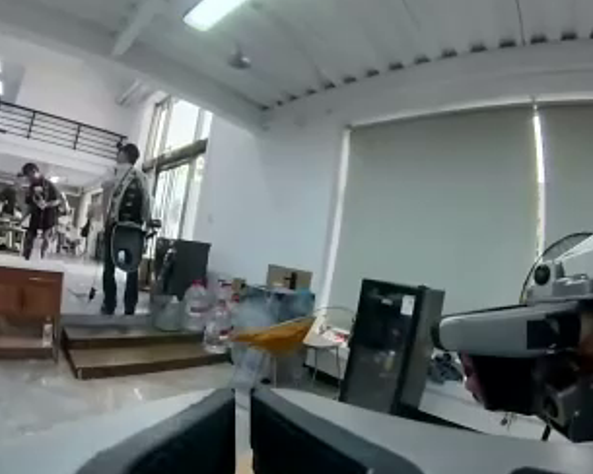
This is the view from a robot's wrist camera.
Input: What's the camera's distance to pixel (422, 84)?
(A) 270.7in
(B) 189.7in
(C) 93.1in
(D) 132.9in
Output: C
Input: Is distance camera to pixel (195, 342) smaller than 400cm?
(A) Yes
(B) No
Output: A
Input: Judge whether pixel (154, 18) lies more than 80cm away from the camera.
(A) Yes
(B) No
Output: A
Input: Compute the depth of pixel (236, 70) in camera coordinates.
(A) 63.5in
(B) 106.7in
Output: B
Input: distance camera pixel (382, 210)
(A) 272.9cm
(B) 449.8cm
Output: A
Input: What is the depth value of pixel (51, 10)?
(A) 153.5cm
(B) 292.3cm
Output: A
